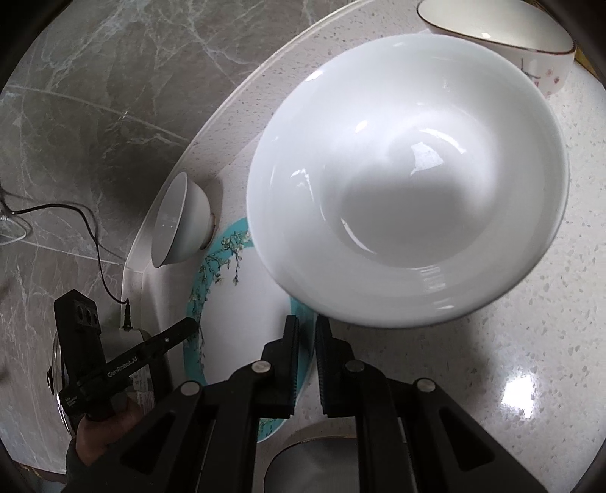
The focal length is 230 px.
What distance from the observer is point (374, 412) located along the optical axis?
0.053 metres

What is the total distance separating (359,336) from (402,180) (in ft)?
0.326

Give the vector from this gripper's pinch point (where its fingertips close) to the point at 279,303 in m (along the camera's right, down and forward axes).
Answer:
(-0.018, -0.009, 0.031)

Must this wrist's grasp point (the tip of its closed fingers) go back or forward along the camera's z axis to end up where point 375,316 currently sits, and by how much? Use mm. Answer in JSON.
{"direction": "back", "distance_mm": 59}

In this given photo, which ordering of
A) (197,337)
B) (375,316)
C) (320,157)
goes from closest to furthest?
1. (375,316)
2. (320,157)
3. (197,337)

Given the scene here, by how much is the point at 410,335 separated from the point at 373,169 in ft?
0.344

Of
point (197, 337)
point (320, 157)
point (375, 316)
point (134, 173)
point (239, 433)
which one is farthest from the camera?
point (134, 173)

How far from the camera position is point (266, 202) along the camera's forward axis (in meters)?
0.123

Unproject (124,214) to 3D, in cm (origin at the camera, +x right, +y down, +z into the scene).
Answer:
(-34.2, -9.6, 33.9)

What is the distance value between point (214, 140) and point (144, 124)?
10.3cm

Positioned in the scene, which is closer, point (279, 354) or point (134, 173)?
point (279, 354)

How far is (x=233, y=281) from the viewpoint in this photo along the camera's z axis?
0.198 metres

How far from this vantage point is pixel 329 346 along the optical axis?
0.295ft

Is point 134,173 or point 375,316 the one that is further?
point 134,173

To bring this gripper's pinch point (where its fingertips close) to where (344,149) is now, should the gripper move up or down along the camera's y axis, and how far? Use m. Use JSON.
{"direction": "up", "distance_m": 0.113}

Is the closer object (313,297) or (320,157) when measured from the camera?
(313,297)

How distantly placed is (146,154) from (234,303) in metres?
0.257

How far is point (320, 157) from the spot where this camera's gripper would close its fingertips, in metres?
0.107

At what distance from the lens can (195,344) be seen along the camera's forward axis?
0.725ft

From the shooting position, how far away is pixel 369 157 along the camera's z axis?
138mm

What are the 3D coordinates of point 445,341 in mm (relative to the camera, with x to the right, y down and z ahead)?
(76, 42, 102)

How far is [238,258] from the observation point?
199 mm

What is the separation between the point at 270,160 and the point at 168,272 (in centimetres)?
34.5

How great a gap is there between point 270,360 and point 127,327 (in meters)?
0.420

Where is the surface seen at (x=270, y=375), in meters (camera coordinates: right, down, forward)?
(-0.012, 0.039, 0.074)

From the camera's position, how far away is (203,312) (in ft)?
0.730

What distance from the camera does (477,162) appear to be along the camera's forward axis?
0.305 feet
